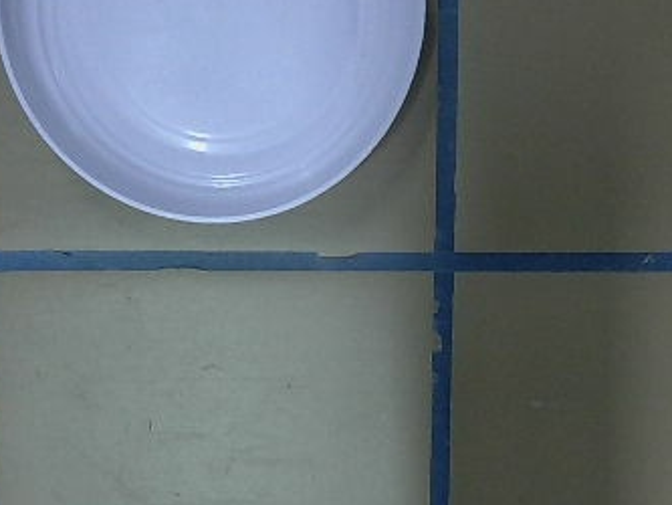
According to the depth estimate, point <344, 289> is 48 cm from the camera.
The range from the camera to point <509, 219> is 47 cm.
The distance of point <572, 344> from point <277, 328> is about 15 cm.
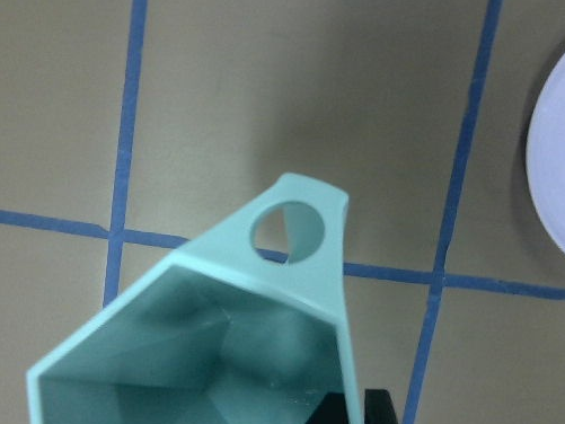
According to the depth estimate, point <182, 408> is 20 cm from the camera.
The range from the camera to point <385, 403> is 14 cm.
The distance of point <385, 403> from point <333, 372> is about 8 cm.
